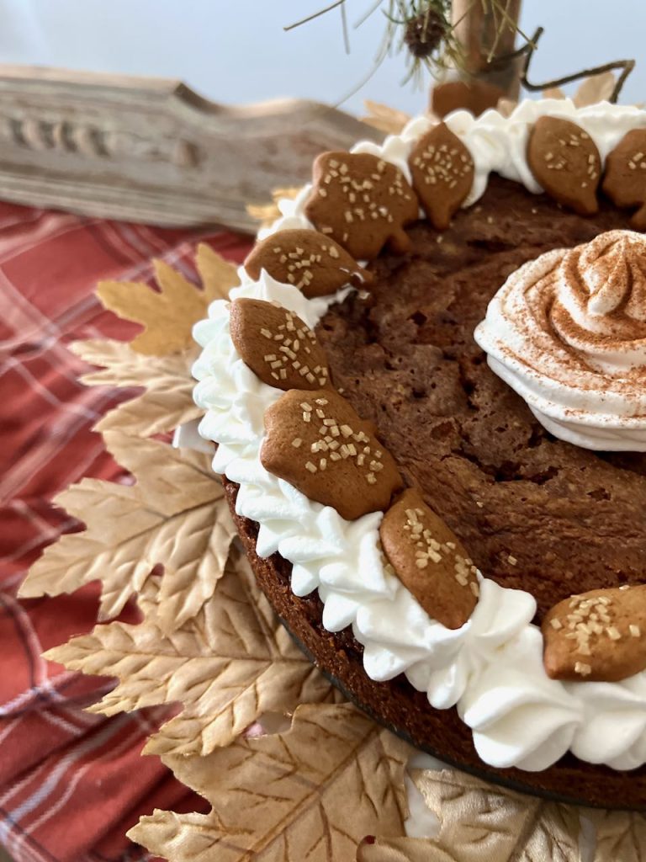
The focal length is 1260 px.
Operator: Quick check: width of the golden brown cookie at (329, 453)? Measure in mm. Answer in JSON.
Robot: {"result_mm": 32}
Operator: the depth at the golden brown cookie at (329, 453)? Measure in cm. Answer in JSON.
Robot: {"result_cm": 43.1}
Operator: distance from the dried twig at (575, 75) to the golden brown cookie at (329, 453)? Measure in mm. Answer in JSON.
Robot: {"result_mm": 271}
